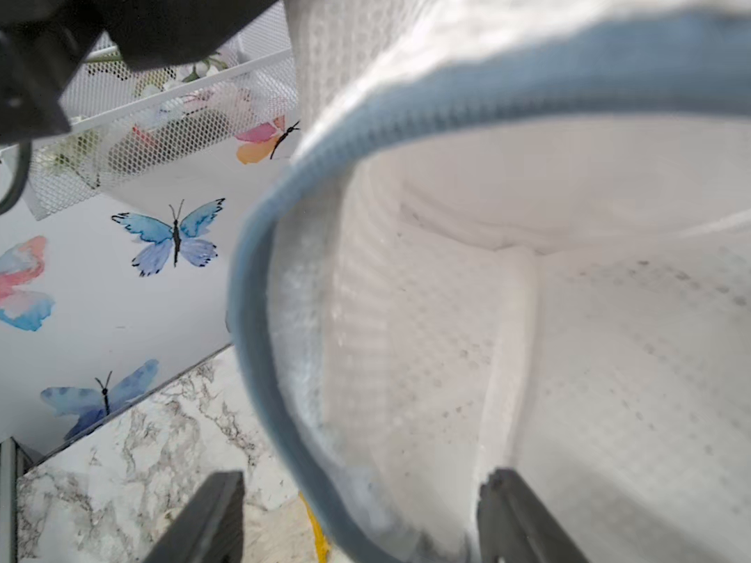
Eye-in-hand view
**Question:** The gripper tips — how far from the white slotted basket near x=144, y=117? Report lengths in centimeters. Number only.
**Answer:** 38.4

